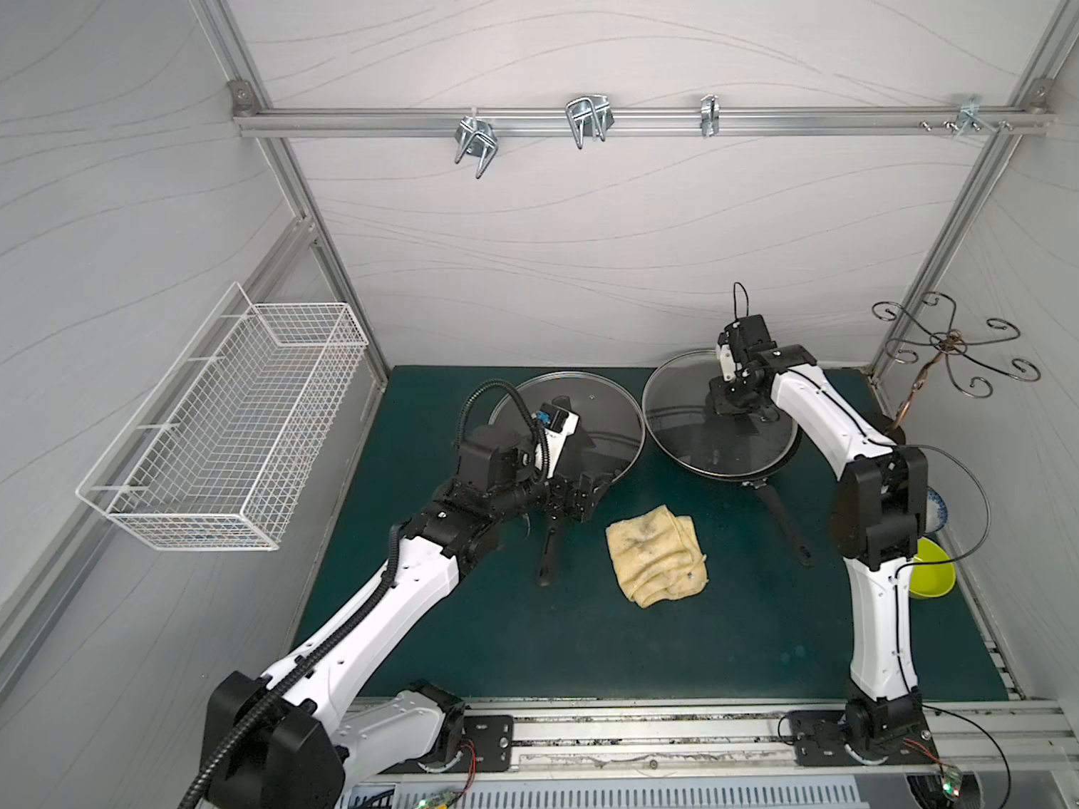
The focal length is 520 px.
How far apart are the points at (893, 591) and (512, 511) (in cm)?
46.6
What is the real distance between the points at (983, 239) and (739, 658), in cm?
84.9
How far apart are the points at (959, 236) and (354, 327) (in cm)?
108.2
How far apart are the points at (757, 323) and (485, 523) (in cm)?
50.4
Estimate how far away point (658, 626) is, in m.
0.87
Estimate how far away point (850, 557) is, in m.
0.61
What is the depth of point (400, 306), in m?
1.12
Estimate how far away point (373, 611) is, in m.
0.47
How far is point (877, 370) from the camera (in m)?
1.25
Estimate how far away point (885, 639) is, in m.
0.63
